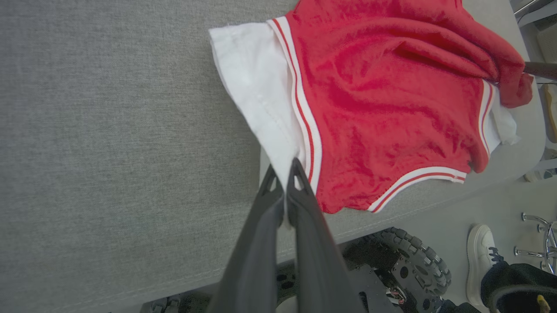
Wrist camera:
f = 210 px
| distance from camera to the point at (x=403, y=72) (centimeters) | 22.3 |
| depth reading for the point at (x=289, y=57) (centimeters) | 16.2 |
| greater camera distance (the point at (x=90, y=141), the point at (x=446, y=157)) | point at (x=446, y=157) |
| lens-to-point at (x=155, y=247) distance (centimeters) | 14.6 |
